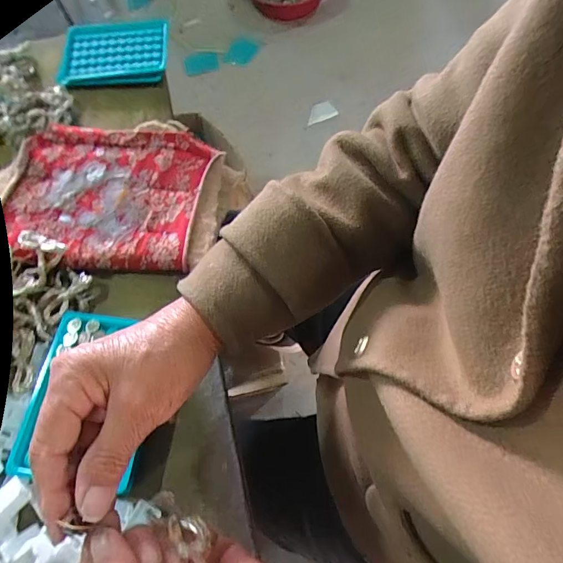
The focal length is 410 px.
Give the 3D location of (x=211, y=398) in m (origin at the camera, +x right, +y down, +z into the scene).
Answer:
(-0.060, 0.100, 0.351)

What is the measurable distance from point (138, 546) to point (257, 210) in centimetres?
20.2

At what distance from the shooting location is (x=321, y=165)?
299 mm

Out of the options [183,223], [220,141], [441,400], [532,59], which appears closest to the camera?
[532,59]

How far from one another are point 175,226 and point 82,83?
248 millimetres

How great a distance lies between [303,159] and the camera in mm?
1467

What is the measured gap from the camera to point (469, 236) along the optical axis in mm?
192

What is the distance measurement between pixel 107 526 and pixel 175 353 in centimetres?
9.5

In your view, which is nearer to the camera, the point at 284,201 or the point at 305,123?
the point at 284,201

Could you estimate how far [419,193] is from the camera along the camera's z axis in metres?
0.28

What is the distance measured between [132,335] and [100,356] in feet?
0.07

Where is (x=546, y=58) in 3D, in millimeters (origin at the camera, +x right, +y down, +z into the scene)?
(105, -89, 163)

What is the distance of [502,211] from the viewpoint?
0.598ft

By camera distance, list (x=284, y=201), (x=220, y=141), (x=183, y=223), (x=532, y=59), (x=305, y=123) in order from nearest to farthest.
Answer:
(x=532, y=59) < (x=284, y=201) < (x=183, y=223) < (x=220, y=141) < (x=305, y=123)

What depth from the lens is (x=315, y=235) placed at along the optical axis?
26.3cm

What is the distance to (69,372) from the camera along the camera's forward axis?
0.707ft

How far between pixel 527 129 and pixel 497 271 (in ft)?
0.20

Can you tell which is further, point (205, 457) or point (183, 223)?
point (183, 223)

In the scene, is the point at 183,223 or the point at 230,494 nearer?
the point at 230,494

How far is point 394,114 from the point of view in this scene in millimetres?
281

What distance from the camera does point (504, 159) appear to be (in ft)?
0.59

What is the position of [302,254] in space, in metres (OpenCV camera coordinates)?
(0.013, -0.018, 0.262)

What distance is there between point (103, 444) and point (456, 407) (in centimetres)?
17.8
